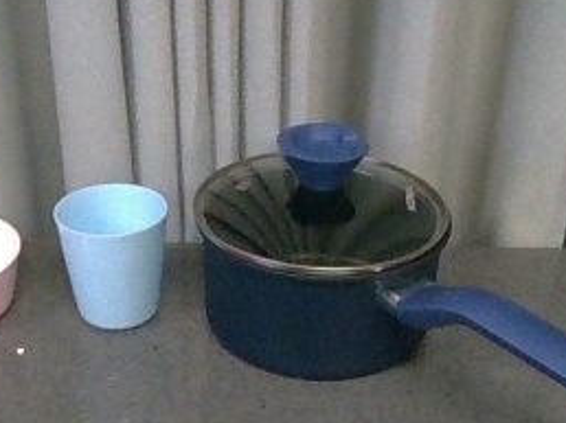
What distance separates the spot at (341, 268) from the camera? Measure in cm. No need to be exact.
51
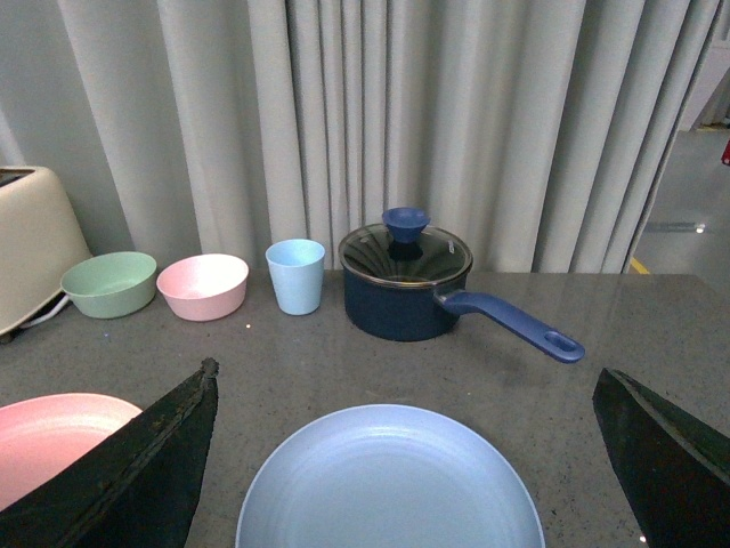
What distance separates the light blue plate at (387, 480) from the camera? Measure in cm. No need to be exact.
38
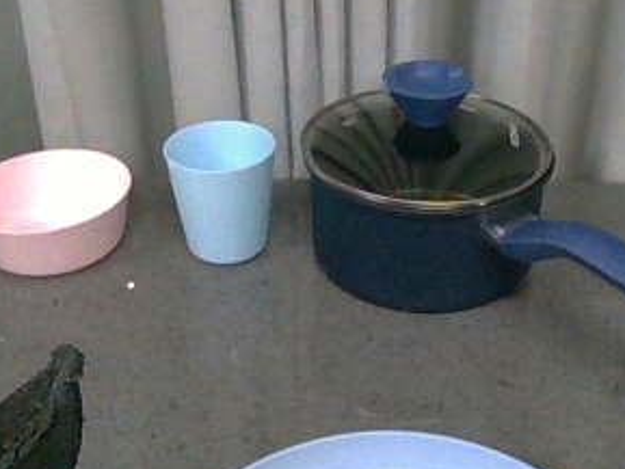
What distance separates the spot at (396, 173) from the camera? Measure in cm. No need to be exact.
54
